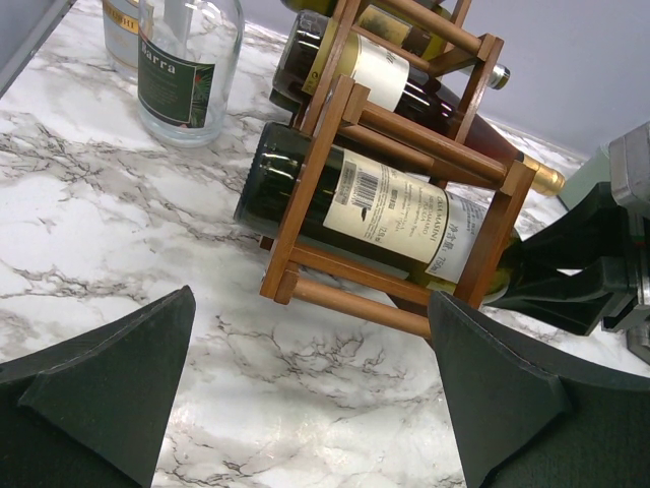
The white label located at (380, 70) and the labelled bottle located at (380, 19) differ in distance from the gripper's fingertips, and the closer object is the white label.
To come in line with the gripper, the olive wine bottle located at (371, 210) has to travel across the image to the left.
With respect to the wooden wine rack located at (339, 109), the fingertips show up on the left side of the frame.
In this shot, the vertical image direction of the olive wine bottle located at (371, 210) with respect to the wooden wine rack located at (339, 109) is down.
the depth move for the labelled bottle located at (380, 19) to reach the olive wine bottle located at (371, 210), relative to the camera, is closer
toward the labelled bottle located at (380, 19), the camera-relative depth direction for the wooden wine rack located at (339, 109): farther
